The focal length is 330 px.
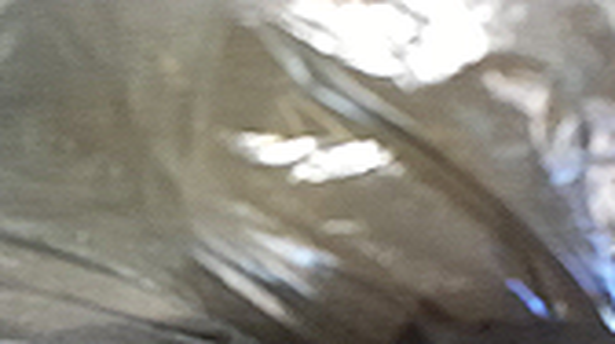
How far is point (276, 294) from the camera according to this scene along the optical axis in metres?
0.22

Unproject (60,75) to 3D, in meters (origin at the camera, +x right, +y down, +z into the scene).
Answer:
(-0.151, -0.060, 0.203)

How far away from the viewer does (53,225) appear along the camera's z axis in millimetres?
209

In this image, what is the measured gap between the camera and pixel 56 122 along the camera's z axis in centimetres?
20.5

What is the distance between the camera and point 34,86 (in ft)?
0.67

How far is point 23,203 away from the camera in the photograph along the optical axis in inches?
8.16

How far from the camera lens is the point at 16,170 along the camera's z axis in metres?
0.21

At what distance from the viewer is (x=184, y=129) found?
0.21 metres

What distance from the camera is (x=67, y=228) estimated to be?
21.0cm

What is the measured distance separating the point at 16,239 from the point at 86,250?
0.04 meters

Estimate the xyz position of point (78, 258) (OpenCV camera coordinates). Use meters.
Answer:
(-0.145, 0.055, 0.210)

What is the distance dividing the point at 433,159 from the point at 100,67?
220 mm

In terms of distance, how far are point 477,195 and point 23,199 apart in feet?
0.97

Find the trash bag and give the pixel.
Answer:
(367, 214)
